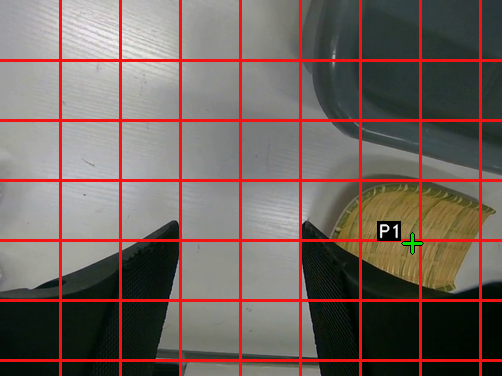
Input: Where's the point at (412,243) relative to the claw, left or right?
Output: Confirmed: right.
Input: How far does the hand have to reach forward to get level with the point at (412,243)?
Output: The point at (412,243): 11.8 centimeters.
